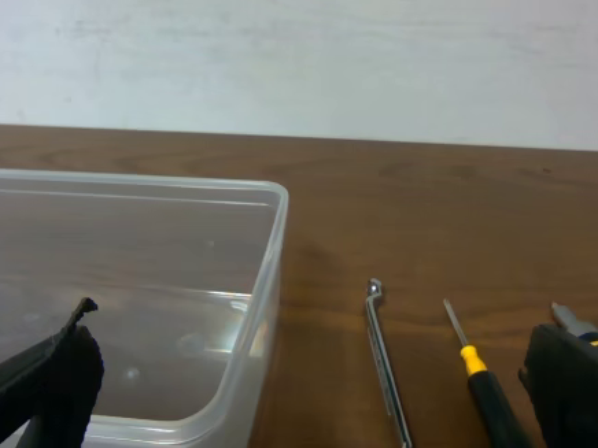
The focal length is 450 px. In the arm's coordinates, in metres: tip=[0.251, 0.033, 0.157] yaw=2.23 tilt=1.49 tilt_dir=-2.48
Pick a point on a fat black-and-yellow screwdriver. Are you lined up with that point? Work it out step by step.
Fat black-and-yellow screwdriver: at (502, 415)
Going straight down, the gripper lands: below the image
Error right in the image ≈ 0.103 m
Error up in the image ≈ 0.092 m
Image right, in the arm's axes = (cos(yaw), sin(yaw)) = (cos(2.23), sin(2.23)) = (-0.612, 0.790)
Image up, in the arm's axes = (-sin(yaw), cos(yaw)) = (-0.790, -0.612)
Move = error right * image right + error up * image up = 0.103 * (-0.612, 0.790) + 0.092 * (-0.790, -0.612) = (-0.136, 0.025) m
Goal = tip + move = (0.251, 0.033) + (-0.136, 0.025) = (0.115, 0.058) m
Length of the move = sqrt((-0.136)^2 + 0.025^2) = 0.138 m
Lined up (within 0.02 m)? 0.138 >= 0.02, so no
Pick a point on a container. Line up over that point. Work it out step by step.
Container: at (30, 240)
Going straight down, the gripper lands: below the image
Error right in the image ≈ -0.230 m
Error up in the image ≈ 0.229 m
Image right, in the arm's axes = (cos(yaw), sin(yaw)) = (cos(2.23), sin(2.23)) = (-0.612, 0.790)
Image up, in the arm's axes = (-sin(yaw), cos(yaw)) = (-0.790, -0.612)
Move = error right * image right + error up * image up = -0.230 * (-0.612, 0.790) + 0.229 * (-0.790, -0.612) = (-0.040, -0.322) m
Goal = tip + move = (0.251, 0.033) + (-0.040, -0.322) = (0.211, -0.289) m
Length of the move = sqrt((-0.040)^2 + (-0.322)^2) = 0.324 m
Already lined up (within 0.02 m)? 0.324 >= 0.02, so no
